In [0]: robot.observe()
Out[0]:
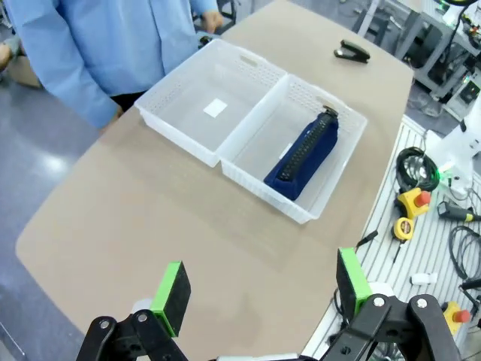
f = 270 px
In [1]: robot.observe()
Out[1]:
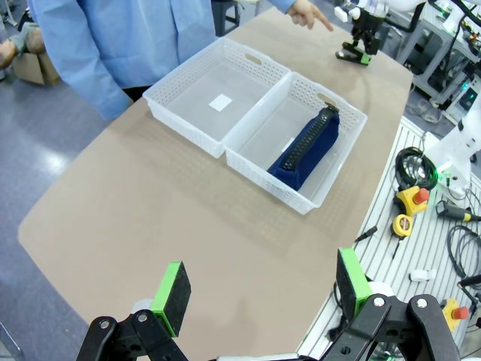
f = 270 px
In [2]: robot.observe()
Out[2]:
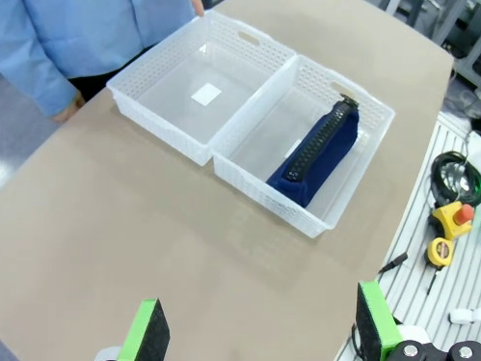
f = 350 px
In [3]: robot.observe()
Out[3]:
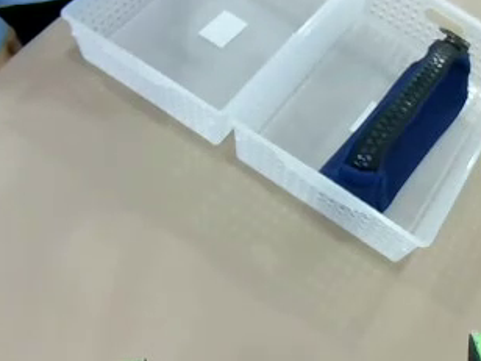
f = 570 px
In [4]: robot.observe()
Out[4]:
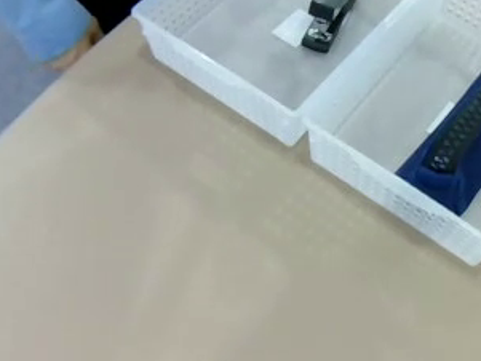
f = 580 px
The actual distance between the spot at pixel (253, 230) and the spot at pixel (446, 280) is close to 19 centimetres.
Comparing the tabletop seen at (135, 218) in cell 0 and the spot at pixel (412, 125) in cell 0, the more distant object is the spot at pixel (412, 125) in cell 0.
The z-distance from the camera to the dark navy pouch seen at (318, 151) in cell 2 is 52 centimetres.
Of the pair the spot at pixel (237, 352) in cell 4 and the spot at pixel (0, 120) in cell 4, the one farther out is the spot at pixel (0, 120) in cell 4.
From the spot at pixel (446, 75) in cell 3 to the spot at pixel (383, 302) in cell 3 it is 23 centimetres.
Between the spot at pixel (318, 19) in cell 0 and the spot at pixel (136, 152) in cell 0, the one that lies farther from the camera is the spot at pixel (318, 19) in cell 0.
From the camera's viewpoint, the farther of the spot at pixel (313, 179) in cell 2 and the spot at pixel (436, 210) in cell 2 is the spot at pixel (436, 210) in cell 2.
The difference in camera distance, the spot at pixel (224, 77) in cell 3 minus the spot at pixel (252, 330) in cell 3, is 13 centimetres.
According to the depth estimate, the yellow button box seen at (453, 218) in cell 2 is 68 centimetres from the camera.
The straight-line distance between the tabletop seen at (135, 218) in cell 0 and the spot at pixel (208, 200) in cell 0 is 15 centimetres.
